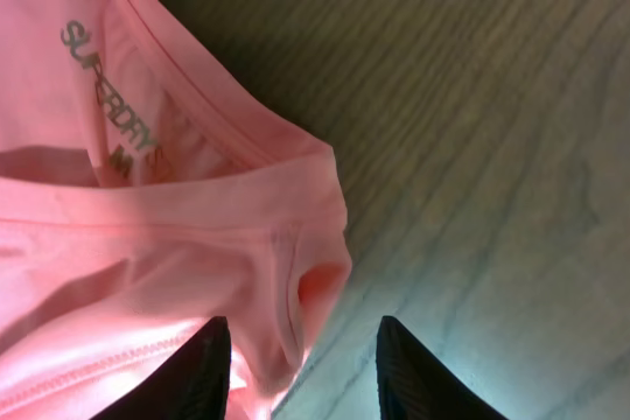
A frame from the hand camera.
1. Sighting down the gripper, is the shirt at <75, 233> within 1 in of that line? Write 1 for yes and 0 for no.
0
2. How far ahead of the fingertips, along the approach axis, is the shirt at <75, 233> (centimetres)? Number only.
3.9
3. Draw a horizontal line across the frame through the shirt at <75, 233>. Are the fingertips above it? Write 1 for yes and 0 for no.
0
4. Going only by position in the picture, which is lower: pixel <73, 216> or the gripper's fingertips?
the gripper's fingertips
